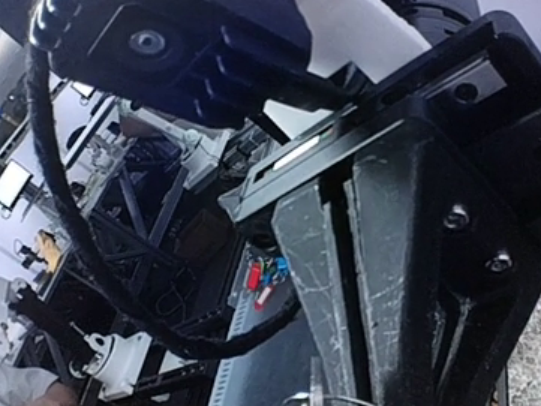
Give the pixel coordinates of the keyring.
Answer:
[351, 405]

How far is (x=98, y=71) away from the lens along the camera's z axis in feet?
0.33

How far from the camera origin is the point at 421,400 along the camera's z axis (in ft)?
0.31

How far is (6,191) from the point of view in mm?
3256

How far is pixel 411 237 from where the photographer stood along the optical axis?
0.336 ft

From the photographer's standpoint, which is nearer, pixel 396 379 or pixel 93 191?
pixel 396 379

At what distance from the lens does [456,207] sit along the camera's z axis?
0.11 meters

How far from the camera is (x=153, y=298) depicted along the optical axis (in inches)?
137.05

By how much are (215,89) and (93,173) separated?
393.5 cm

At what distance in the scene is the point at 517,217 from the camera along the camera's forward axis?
0.13 meters

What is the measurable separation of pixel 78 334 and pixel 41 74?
1.00 m

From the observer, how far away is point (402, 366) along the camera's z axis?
96 millimetres

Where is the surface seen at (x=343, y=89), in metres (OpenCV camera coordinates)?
(0.020, -0.031, 0.138)

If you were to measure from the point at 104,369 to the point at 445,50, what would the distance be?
1.04 m

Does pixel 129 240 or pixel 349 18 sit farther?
pixel 129 240

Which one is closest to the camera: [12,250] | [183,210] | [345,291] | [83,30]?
[83,30]

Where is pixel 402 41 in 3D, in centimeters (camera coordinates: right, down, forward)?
(3.4, -4.2, 12.7)

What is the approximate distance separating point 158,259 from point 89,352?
2.56 m
